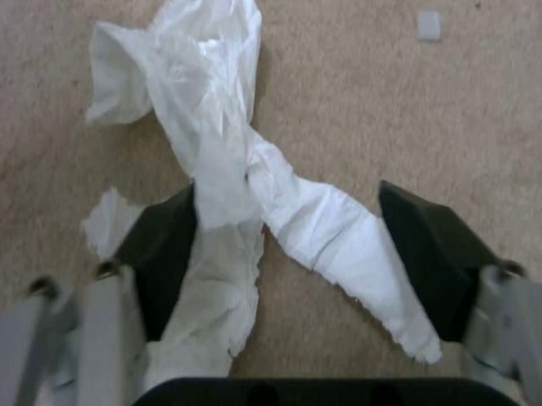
Question: How far does the camera sit from the spot at <148, 233>? Report lengths in centimeters. Round it. Spell it out.
Answer: nine centimetres

Question: Estimate depth: the spot at <436, 280>. Report lengths in centimeters. Round it. Spell it out.
Answer: nine centimetres

Question: I want to know how far the spot at <289, 227> is from the camera. Report lengths in centimeters. Round it. Spell it out.
Answer: fifteen centimetres

